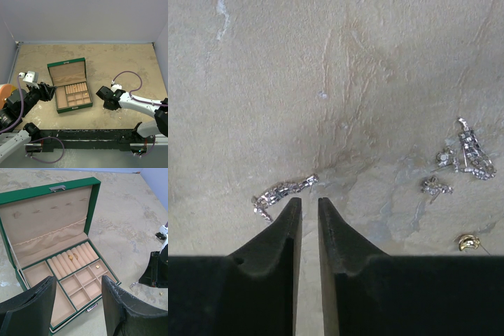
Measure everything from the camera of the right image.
Question: Based on this wrist cam shot, is the small gold earring @ column 467, row 242 left of where the TCP is now?
A: Yes
B: No
Answer: B

Question: How far back from the lens is the small gold earring @ column 467, row 242?
A: 0.184 m
B: 0.124 m
Answer: A

